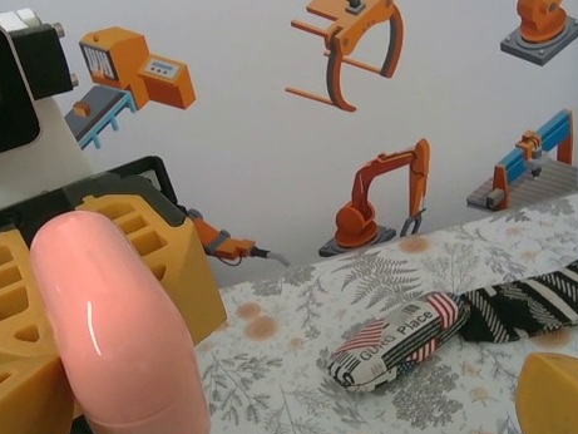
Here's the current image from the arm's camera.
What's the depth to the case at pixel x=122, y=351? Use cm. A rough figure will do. roughly 8 centimetres
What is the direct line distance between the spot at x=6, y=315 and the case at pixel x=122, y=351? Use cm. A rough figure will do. roughly 6 centimetres
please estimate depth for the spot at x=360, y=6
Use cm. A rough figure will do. roughly 62 centimetres
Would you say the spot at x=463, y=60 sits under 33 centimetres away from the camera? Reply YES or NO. NO
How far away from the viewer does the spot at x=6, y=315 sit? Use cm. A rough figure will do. roughly 13 centimetres
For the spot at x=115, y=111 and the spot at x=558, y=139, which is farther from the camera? the spot at x=558, y=139
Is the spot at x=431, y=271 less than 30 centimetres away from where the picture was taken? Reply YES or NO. NO
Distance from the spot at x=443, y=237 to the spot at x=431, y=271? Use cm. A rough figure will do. roughly 8 centimetres
